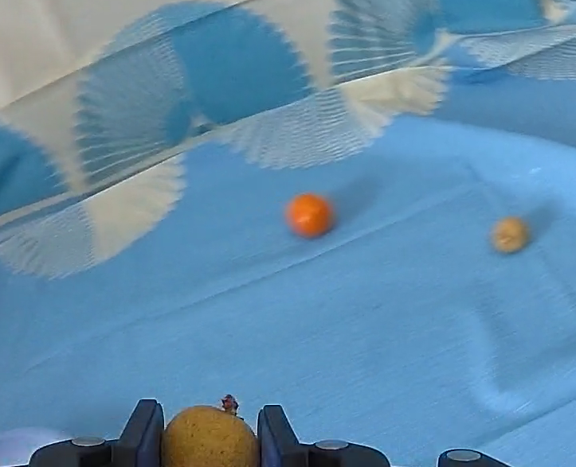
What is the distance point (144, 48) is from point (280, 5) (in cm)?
15.0

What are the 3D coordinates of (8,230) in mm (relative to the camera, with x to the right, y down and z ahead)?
(-323, -7, 641)

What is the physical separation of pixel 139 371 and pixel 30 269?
9.01 inches

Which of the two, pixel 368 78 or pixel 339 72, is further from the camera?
pixel 339 72

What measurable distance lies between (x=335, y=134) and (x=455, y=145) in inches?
5.16

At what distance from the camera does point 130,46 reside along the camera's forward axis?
59.5cm

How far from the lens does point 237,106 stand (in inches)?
25.24

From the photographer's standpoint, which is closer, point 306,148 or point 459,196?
point 459,196

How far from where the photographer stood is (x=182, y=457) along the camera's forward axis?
0.391 feet

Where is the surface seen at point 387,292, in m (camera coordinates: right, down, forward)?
(0.072, 0.042, 0.426)

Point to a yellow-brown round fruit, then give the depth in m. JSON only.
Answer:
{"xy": [211, 453], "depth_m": 0.119}

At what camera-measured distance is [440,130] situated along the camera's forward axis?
1.667 ft

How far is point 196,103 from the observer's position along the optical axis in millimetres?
633

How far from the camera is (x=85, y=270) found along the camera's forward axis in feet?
1.86

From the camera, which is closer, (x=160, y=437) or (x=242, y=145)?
(x=160, y=437)

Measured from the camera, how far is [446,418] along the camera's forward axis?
0.34m

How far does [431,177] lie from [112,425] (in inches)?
12.80

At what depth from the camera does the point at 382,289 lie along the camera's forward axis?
43.0cm
